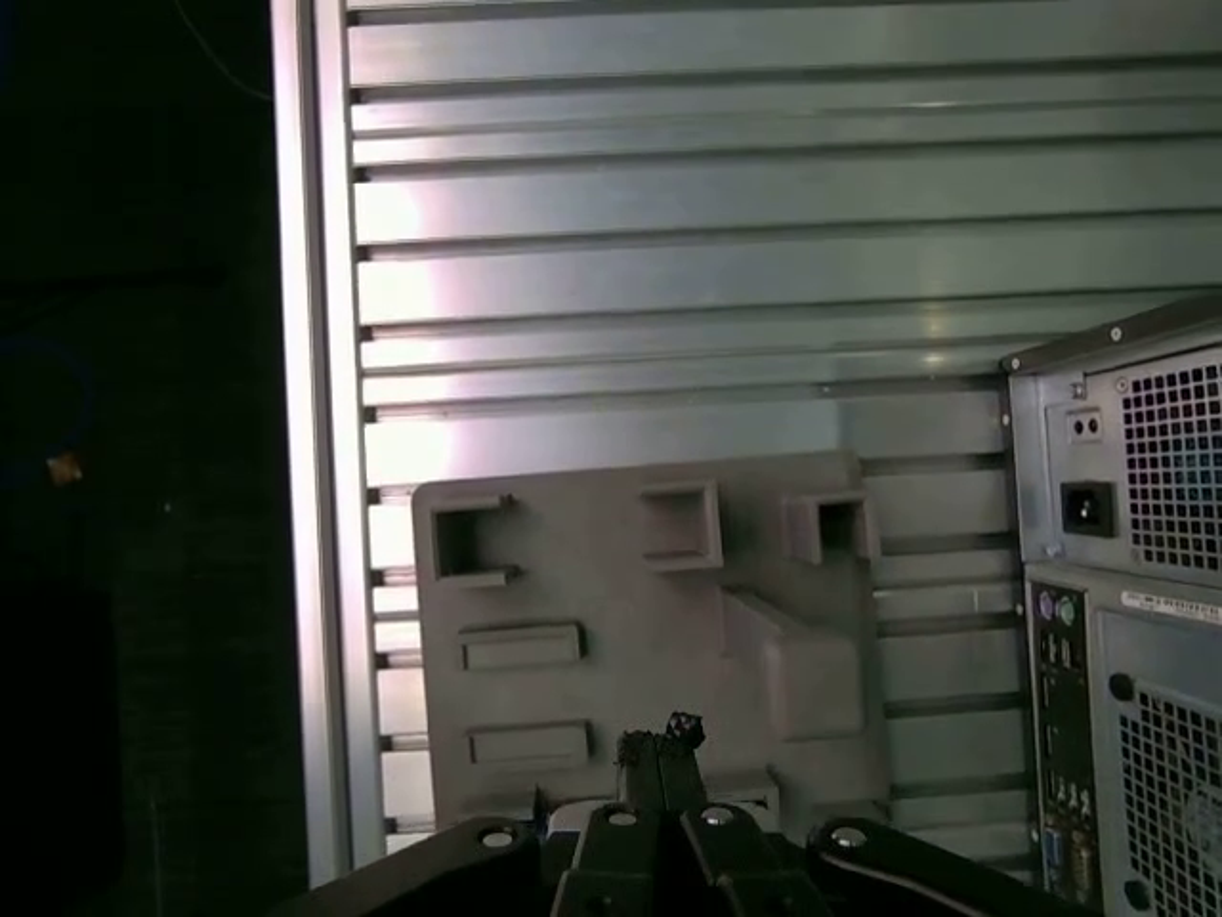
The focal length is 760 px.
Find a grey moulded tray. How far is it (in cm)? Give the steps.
Pixel: (596, 602)
Opposite edges: (424, 670), (873, 638)
Size in pixels = sqrt((873 - 424)^2 + (670 - 638)^2) = 450 px
Physical size ≈ 21.6 cm
Distance from the camera = focal length * physical size / size in pixels = 760 * 21.6 / 450 = 36.5 cm
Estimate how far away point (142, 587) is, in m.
1.152
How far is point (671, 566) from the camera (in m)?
0.324
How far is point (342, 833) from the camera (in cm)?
36.4
